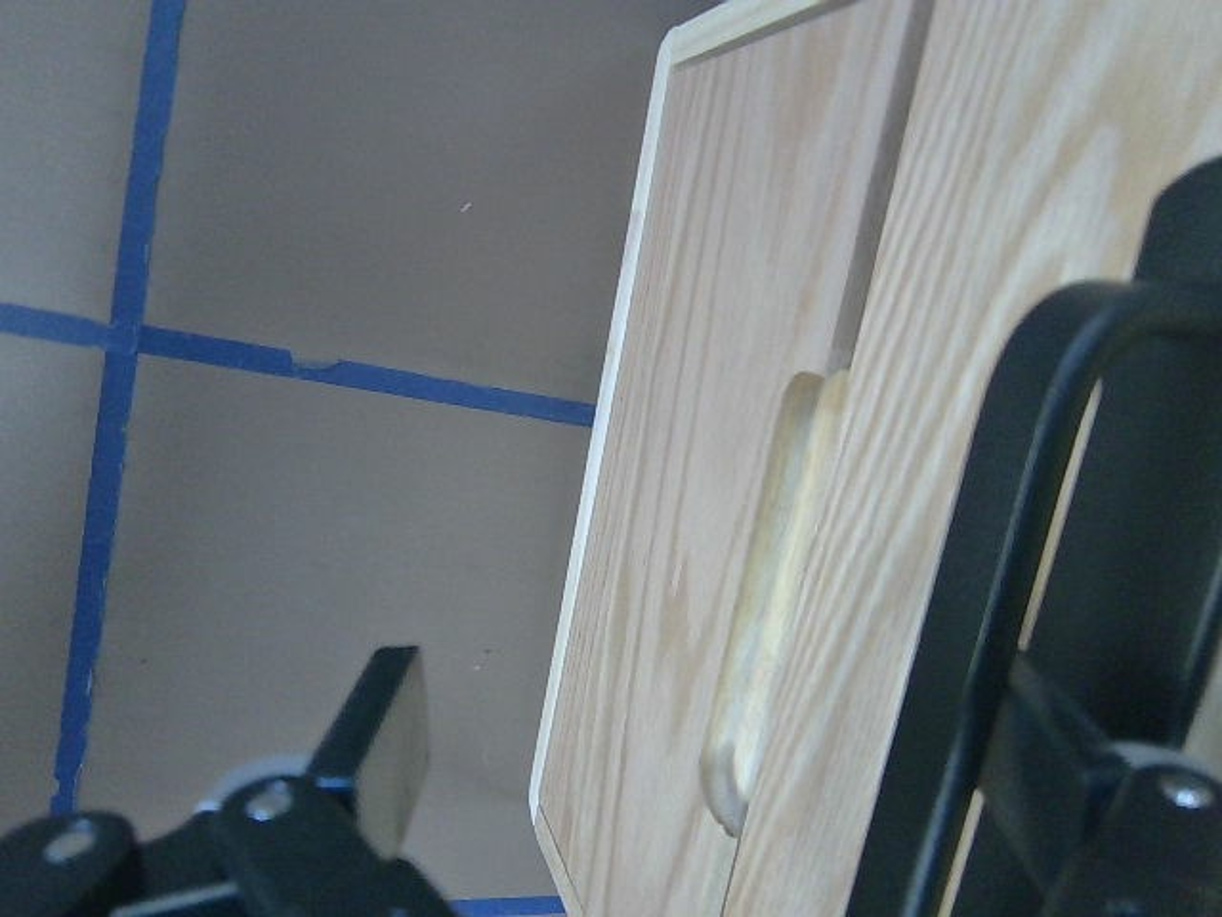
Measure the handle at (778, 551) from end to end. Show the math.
True size ≈ 12.2 cm
Opposite edges: (715, 815), (820, 379)
Apparent size = √((820 - 715)² + (815 - 379)²) = 448 px
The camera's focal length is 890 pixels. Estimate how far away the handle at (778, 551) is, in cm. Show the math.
Depth = focal length · true size / apparent size = 890 · 12.2 / 448 = 24.2 cm
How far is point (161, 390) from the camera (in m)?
0.313
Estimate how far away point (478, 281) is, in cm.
34.0
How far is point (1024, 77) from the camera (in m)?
0.169
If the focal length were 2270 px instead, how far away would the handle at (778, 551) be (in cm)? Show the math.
Depth = focal length · true size / apparent size = 2270 · 12.2 / 448 = 61.8 cm
